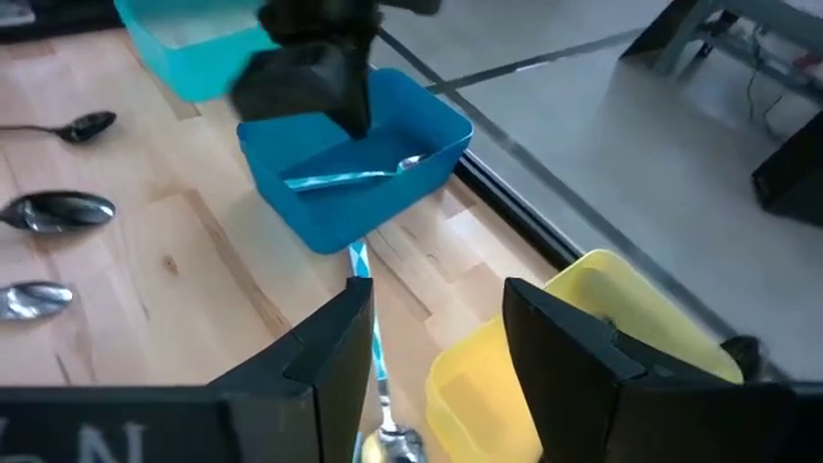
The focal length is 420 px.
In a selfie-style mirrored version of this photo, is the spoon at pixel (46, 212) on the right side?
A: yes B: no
A: yes
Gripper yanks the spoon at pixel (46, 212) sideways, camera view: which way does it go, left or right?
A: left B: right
B: right
